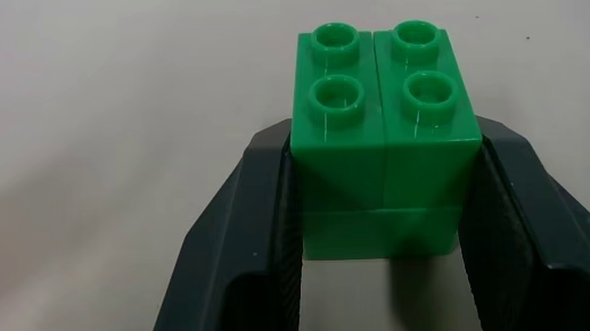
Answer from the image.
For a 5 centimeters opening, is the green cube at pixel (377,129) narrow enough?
Yes.

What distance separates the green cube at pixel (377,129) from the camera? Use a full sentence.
Relative to the camera, the green cube at pixel (377,129) sits at a depth of 7.6 centimeters.

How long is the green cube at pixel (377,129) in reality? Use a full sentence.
The longest measurement of the green cube at pixel (377,129) is around 4.7 centimeters.

